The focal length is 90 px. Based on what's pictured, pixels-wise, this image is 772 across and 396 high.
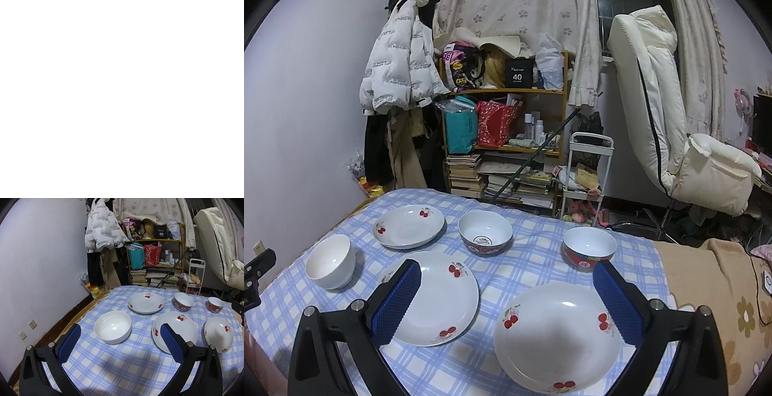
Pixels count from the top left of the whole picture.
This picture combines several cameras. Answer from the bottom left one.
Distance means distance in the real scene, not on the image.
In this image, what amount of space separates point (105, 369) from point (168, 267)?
1129 mm

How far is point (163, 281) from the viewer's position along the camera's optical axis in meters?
1.14

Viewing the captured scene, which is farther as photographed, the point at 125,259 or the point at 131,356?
the point at 125,259

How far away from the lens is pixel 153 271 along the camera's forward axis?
45.27 inches

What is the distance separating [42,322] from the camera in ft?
2.57

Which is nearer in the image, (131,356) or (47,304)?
(131,356)

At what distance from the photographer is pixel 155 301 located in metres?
0.48

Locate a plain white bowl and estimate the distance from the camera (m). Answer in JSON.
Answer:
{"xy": [113, 331], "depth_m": 0.363}

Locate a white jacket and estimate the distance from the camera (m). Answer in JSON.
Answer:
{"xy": [102, 233], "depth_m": 0.711}

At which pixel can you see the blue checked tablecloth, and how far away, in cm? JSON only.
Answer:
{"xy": [122, 368], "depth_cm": 23.1}

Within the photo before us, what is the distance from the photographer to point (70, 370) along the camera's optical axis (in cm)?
21.8

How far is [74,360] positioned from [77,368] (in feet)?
0.11

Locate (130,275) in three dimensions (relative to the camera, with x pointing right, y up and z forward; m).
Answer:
(0.135, 0.285, 1.226)

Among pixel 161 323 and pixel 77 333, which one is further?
pixel 161 323

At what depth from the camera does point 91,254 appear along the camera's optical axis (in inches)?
39.14

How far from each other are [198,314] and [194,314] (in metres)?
0.03

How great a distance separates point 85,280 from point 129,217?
959mm

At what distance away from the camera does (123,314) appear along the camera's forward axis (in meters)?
0.36

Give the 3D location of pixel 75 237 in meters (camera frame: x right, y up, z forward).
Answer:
(-0.611, 0.808, 0.974)

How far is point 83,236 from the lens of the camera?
1.07m
